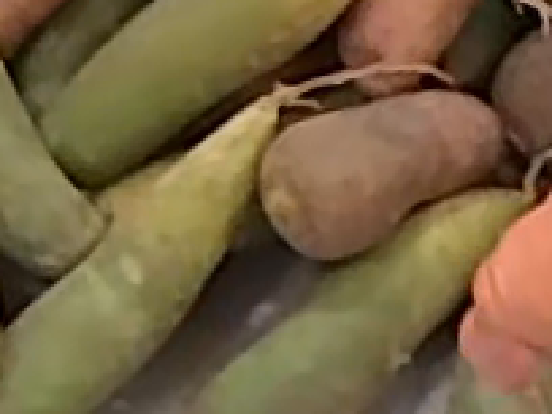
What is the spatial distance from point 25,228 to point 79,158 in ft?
0.187

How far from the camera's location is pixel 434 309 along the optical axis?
0.751 metres

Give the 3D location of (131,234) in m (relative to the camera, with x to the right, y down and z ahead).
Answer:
(-0.064, 0.012, 0.703)

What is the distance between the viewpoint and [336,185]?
706 mm

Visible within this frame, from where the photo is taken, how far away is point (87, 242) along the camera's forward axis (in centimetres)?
72.2

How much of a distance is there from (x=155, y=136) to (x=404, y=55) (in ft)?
0.419

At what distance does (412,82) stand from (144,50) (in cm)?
13.6

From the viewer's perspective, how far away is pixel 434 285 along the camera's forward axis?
752mm

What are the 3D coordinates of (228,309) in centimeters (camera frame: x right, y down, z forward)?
(-2.3, 5.0, 77.7)

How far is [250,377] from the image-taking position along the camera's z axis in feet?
2.333

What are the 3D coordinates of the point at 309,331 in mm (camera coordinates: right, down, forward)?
(15, 55, 712)

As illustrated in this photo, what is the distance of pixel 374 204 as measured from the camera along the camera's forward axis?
0.716 m

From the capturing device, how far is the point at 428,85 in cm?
78.6

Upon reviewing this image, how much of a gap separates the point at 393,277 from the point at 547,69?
14.4 centimetres

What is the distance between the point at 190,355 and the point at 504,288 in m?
0.215

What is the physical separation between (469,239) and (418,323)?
5.2 centimetres

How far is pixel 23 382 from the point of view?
2.262ft

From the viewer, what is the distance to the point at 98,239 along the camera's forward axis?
725 mm
